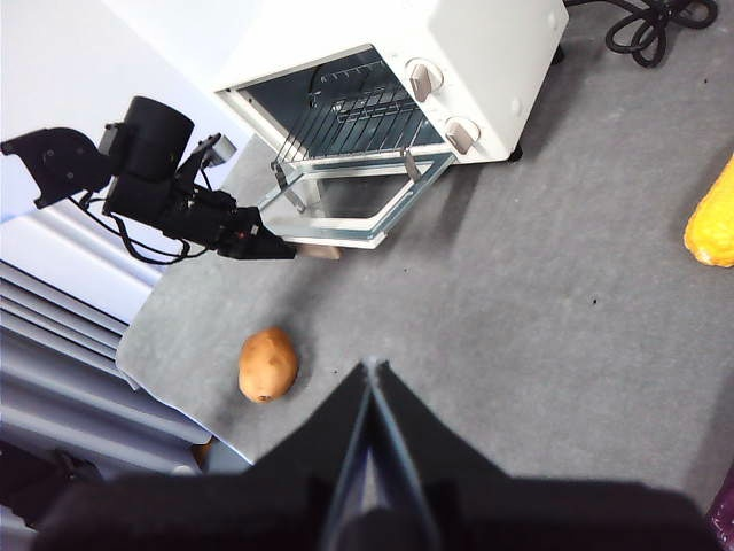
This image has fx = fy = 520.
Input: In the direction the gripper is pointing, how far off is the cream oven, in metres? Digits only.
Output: 0.384
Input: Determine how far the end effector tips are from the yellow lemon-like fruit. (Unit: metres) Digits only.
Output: 0.339
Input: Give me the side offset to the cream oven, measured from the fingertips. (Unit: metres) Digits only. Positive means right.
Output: +0.075
